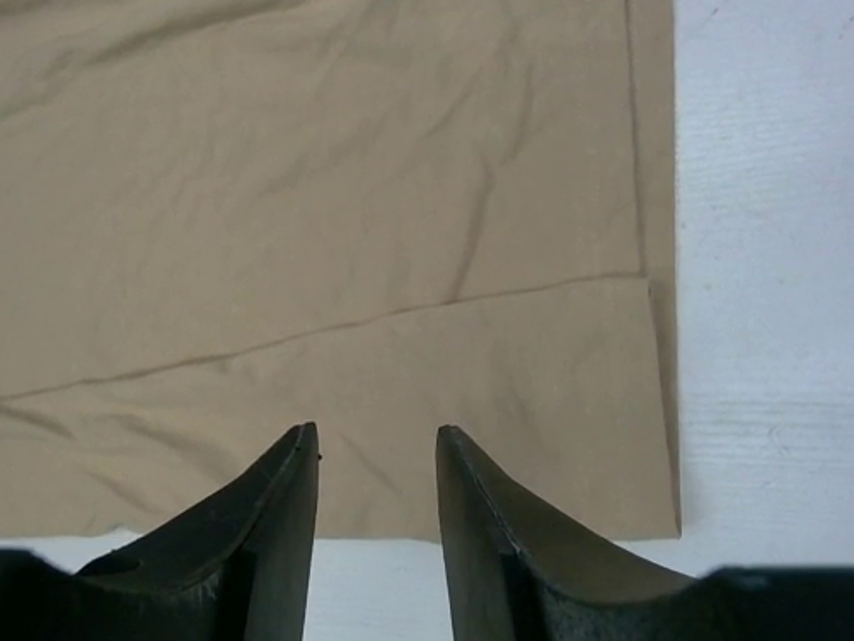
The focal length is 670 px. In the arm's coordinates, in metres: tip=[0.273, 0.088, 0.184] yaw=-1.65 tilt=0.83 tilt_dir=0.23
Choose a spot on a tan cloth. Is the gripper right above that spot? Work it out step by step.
Tan cloth: pixel (210, 183)
Spot straight below the gripper: (498, 362)
Offset right in the picture ≈ -0.148 m
Offset up in the picture ≈ 0.089 m
Picture right, in the arm's axes = (cos(yaw), sin(yaw)) = (cos(-1.65), sin(-1.65)) = (-0.079, -0.997)
Picture up, in the arm's axes = (-sin(yaw), cos(yaw)) = (0.997, -0.079)
Move = offset right * picture right + offset up * picture up = -0.148 * (-0.079, -0.997) + 0.089 * (0.997, -0.079) = (0.100, 0.141) m
Target = tip + move = (0.273, 0.088) + (0.100, 0.141) = (0.373, 0.229) m
Distance to move = sqrt(0.100^2 + 0.141^2) = 0.173 m
Lined up (within 0.02 m)? 0.173 >= 0.02, so no
